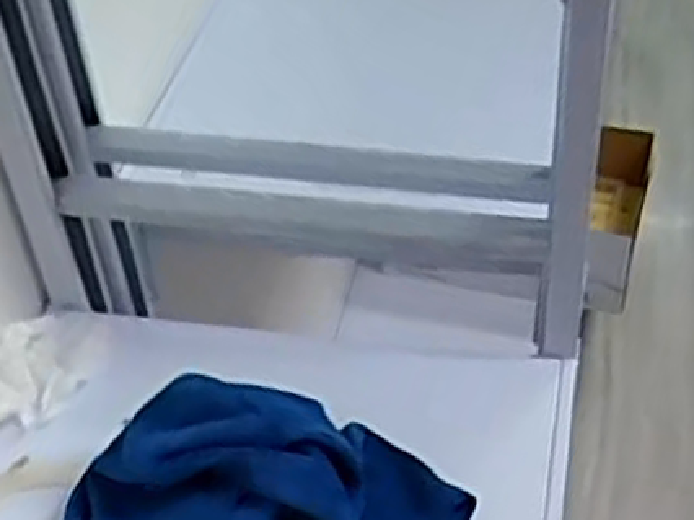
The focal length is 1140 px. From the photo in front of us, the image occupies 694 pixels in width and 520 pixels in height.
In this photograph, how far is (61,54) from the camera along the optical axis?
32.98 inches

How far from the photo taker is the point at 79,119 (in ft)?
2.877

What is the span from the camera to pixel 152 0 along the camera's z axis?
3.505 feet

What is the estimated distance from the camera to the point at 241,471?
0.669m

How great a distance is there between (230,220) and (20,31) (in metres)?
0.195

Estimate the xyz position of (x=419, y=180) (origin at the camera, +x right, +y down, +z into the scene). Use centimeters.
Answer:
(5.5, -5.9, 85.7)

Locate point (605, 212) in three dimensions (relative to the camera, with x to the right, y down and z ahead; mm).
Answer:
(537, -98, 2339)

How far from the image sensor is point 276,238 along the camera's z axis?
889 millimetres

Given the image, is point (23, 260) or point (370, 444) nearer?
point (370, 444)

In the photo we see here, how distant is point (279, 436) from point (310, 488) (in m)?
0.036

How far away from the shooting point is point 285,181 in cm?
86.3

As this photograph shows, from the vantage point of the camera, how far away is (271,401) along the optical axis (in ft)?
2.276

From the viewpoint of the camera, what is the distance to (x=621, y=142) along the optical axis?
2.188m

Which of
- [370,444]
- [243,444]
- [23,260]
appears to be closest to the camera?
[243,444]

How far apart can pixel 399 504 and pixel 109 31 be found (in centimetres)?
60.4

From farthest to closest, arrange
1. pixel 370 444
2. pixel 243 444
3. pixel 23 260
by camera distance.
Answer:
pixel 23 260
pixel 370 444
pixel 243 444

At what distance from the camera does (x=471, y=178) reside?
84.0 centimetres

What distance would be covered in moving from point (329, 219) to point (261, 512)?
10.16 inches

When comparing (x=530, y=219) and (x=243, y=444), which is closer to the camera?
(x=243, y=444)

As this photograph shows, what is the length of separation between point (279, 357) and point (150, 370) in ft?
0.320

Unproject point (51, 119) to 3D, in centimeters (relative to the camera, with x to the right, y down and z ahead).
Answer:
(-20.8, -9.8, 84.8)

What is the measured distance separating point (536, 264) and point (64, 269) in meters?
0.359
